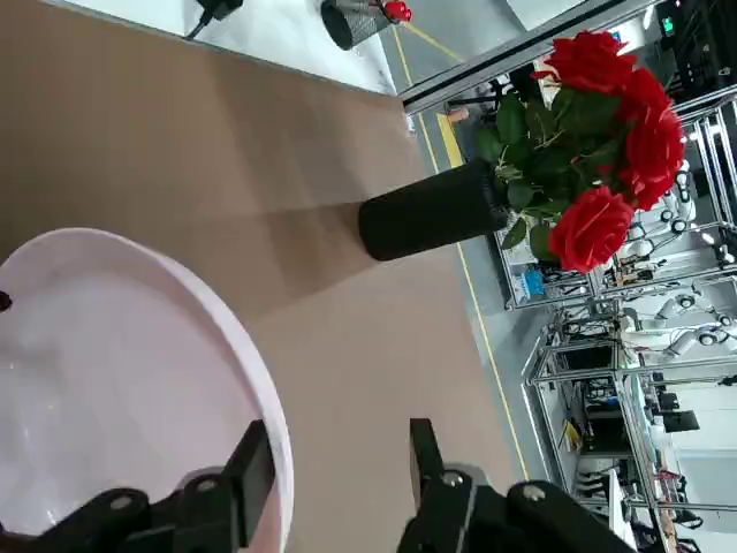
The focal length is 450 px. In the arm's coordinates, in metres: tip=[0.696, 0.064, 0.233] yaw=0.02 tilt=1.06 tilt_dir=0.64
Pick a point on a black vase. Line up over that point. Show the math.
Black vase: pixel (454, 206)
Spot straight below the gripper: (58, 452)
Offset right in the picture ~ 0.321 m
Offset up in the picture ~ 0.294 m
Picture right, in the arm's axes = (cos(yaw), sin(yaw)) = (cos(0.02), sin(0.02)) = (1.000, 0.020)
Picture up, in the arm's axes = (-sin(yaw), cos(yaw)) = (-0.020, 1.000)
Move = offset right * picture right + offset up * picture up = 0.321 * (1.000, 0.020) + 0.294 * (-0.020, 1.000) = (0.315, 0.300) m
Target = tip + move = (0.696, 0.064) + (0.315, 0.300) = (1.011, 0.364) m
Length of the move = sqrt(0.315**2 + 0.300**2) = 0.435 m
Lined up before the move (within 0.02 m)? 0.435 >= 0.02, so no
